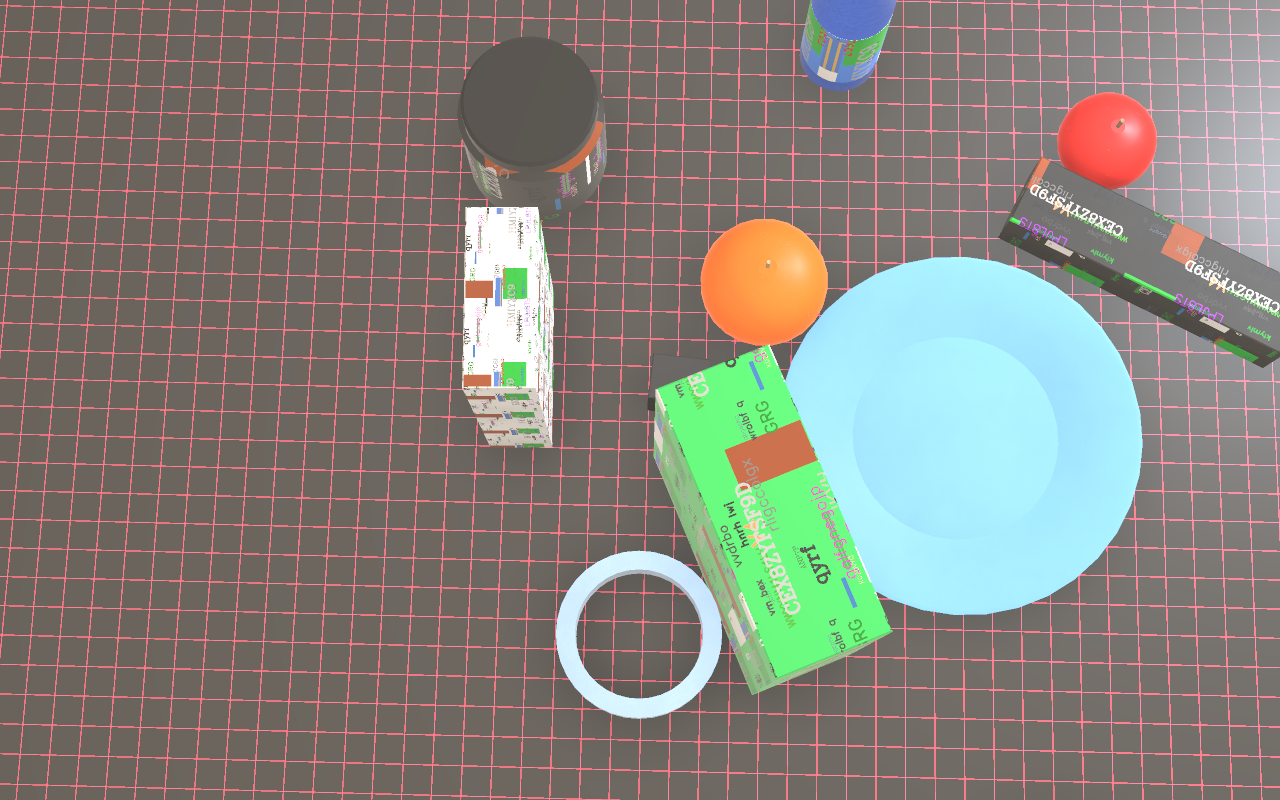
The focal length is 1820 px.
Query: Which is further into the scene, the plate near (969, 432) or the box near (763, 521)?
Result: That's the plate.
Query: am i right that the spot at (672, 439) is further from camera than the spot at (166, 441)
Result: No.
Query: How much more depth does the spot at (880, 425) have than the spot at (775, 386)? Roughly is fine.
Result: Something like 20 centimeters.
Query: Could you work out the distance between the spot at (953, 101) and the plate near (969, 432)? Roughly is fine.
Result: Just about 22 centimeters.
